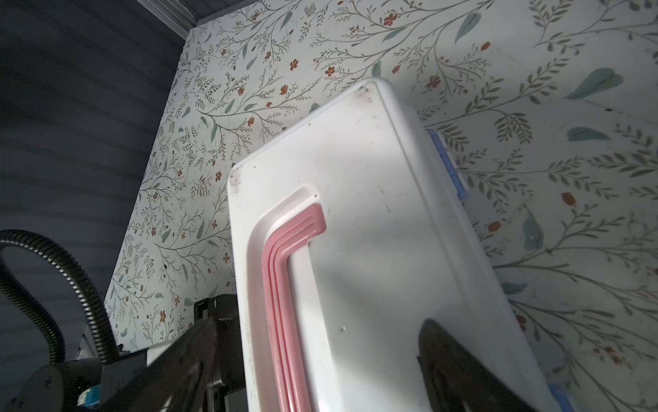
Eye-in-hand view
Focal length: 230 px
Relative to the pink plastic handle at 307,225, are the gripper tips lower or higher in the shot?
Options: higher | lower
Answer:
lower
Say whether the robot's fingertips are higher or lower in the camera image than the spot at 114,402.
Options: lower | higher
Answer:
higher
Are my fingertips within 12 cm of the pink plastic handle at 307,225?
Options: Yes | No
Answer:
Yes
